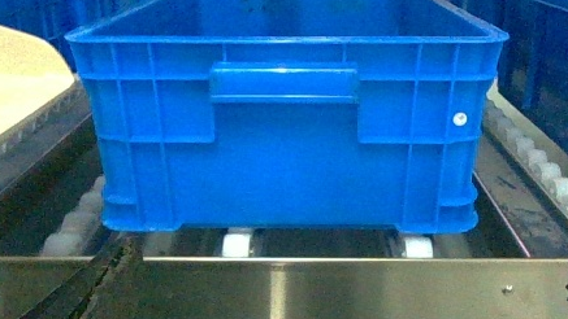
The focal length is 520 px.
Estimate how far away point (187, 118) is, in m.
0.390
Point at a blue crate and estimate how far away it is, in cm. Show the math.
Location: (289, 117)
Edge pixels: (88, 93), (484, 97)
Apparent span = sqrt((484 - 88)**2 + (97 - 93)**2) = 396 px
Actual span ~ 29.4 cm
Distance = focal length * actual span / apparent span = 520 * 29.4 / 396 = 38.6 cm
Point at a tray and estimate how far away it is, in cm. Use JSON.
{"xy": [289, 169], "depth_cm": 40.7}
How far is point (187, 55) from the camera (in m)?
0.368
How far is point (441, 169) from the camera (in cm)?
40.2
